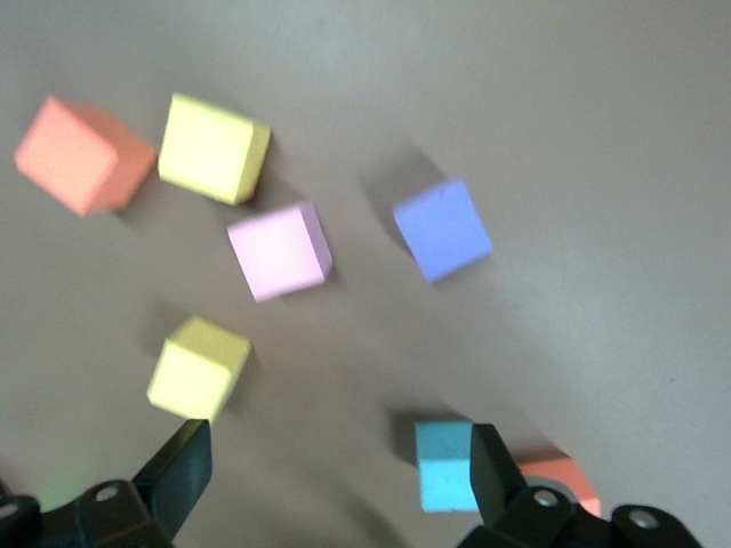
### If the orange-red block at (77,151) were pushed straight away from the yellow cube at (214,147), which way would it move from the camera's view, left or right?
left

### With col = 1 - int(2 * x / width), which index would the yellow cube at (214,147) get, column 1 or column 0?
column 1

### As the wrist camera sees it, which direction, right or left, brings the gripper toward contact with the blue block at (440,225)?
right

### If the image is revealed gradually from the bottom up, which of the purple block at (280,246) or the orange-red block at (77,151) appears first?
the purple block

